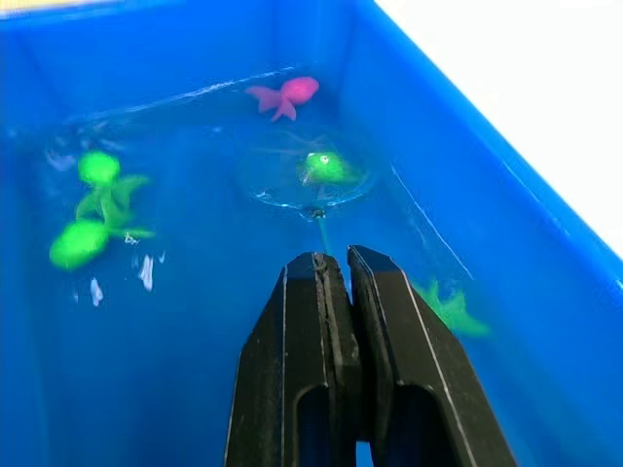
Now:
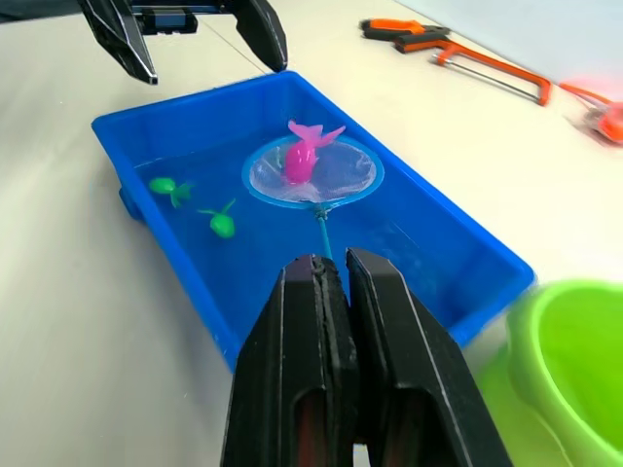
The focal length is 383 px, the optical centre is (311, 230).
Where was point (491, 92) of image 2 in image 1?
out of view
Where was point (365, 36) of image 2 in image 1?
out of view
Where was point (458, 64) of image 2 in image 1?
out of view
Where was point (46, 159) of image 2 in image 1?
out of view
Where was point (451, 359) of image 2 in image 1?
on the gripper
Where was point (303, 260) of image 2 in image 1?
on the gripper
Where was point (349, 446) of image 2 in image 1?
on the gripper
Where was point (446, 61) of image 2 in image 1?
out of view
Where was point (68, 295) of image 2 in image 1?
out of view
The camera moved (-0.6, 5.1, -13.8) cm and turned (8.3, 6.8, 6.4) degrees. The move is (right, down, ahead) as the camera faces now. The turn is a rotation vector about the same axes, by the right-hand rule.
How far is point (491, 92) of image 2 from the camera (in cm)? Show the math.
Same point in image 1: out of view, so can't triangulate
Depth ≈ 54.7 cm
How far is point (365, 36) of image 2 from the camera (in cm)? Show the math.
Same point in image 1: out of view, so can't triangulate
Depth ≈ 63.2 cm
